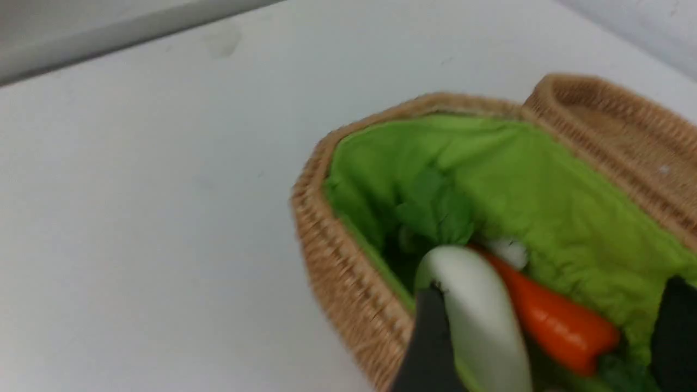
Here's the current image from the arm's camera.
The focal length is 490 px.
Q: nearer the camera? pixel x=554, y=340 or pixel x=249, y=57
A: pixel x=554, y=340
Q: Report the depth value at pixel x=459, y=177. (Unit: centimeters) Roughly is fine.
A: 32 cm
Q: Camera distance of pixel x=174, y=352? (Unit: centimeters) Roughly is fine.
A: 36 cm
Q: Which has the larger depth value, pixel x=354, y=275 or pixel x=572, y=225?
A: pixel x=572, y=225
Q: What is the direct line distance between pixel x=354, y=275 and pixel x=572, y=225? (Unit: centimeters) Roughly is fine.
A: 14 cm
Q: I'm wondering how far pixel x=459, y=177 is from pixel x=249, y=57. (Unit: centimeters) Roughly is fine.
A: 37 cm
